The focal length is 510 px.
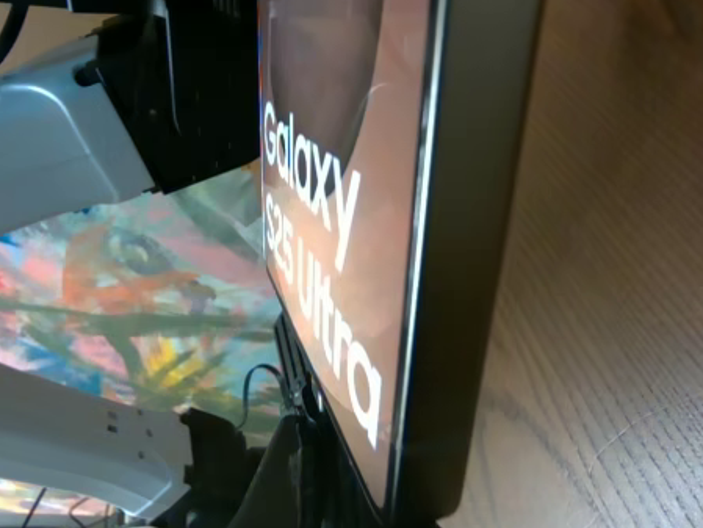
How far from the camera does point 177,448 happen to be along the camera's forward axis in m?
0.370

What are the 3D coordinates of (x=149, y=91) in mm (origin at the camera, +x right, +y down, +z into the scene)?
(-75, -64, 183)

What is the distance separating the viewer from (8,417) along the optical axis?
28.7 cm

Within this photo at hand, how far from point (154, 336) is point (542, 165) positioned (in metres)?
1.016

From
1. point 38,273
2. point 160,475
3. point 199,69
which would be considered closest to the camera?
point 199,69

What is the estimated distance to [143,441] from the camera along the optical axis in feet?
1.153

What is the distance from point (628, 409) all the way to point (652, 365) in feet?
0.081

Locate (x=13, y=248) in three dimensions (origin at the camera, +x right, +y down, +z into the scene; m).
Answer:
(-0.609, -0.028, 0.867)

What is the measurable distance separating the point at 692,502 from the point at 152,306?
1.015 metres

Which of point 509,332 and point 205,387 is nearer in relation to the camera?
point 509,332

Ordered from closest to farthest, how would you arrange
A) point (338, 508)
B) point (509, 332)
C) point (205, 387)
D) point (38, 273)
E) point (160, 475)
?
point (338, 508) < point (509, 332) < point (160, 475) < point (38, 273) < point (205, 387)

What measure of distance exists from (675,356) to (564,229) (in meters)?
0.090

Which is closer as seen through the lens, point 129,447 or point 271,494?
point 271,494

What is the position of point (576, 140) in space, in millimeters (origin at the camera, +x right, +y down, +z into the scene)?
(129, -71, 303)

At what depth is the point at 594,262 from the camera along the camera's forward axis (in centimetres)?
28.3

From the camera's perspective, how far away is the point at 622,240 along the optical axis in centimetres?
27.0

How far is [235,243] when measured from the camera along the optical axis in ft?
3.281

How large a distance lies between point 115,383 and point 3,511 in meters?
0.855

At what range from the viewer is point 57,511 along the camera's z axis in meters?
1.523

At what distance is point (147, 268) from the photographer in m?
0.984

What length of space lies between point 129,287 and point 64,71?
2.996ft

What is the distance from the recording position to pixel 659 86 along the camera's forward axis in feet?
0.869

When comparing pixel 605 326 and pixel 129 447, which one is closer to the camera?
pixel 605 326
